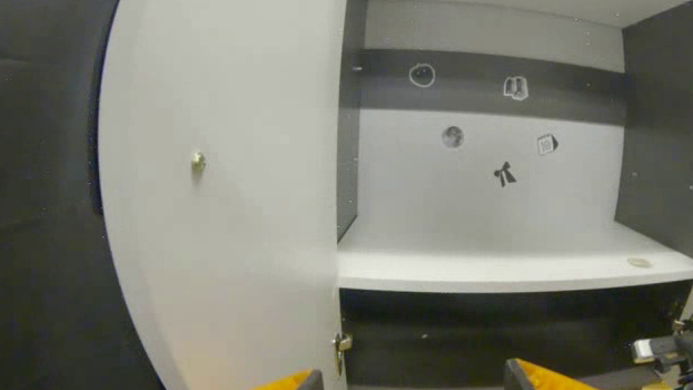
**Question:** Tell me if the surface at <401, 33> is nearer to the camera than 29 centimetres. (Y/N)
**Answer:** N

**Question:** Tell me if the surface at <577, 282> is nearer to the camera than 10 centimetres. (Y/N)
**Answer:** N

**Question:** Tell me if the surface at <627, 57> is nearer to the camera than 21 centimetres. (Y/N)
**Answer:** N

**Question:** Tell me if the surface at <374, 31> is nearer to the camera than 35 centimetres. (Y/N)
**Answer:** N

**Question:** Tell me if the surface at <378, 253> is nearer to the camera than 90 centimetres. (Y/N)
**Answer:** Y

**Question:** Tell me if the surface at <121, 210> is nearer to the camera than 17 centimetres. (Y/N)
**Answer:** Y

